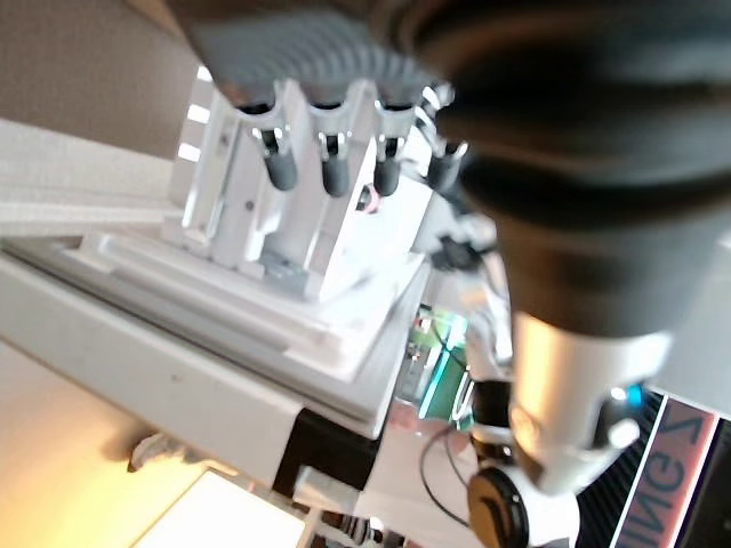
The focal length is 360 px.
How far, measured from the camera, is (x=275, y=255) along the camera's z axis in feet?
1.144

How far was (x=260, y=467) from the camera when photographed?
0.238 m

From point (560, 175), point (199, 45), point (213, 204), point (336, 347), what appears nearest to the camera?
point (560, 175)

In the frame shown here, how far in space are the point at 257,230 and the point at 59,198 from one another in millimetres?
932

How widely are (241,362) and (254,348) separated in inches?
0.66

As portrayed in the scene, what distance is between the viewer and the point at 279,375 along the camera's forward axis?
250 millimetres

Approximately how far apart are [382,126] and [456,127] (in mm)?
108

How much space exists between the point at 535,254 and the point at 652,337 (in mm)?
28

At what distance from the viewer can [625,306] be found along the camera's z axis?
0.064 meters

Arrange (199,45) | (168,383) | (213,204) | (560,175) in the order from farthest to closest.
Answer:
1. (213,204)
2. (168,383)
3. (199,45)
4. (560,175)

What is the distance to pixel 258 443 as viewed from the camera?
0.778ft

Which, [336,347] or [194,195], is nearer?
[336,347]

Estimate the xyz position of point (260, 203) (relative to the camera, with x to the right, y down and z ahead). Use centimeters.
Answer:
(-10.2, -8.2, 32.4)

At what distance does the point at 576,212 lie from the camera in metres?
0.058

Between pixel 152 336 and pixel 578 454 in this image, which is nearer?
pixel 578 454

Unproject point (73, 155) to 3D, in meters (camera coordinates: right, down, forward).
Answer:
(-0.760, -0.352, 0.907)

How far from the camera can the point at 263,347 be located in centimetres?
27.4

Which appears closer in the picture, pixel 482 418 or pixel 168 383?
pixel 168 383

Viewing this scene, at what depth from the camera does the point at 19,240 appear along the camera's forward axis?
0.980ft

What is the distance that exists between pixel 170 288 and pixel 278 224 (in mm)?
107

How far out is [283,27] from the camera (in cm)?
6.9

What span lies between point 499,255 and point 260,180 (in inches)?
11.56

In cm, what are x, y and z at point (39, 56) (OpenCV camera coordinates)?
(-65.1, -46.5, 68.5)
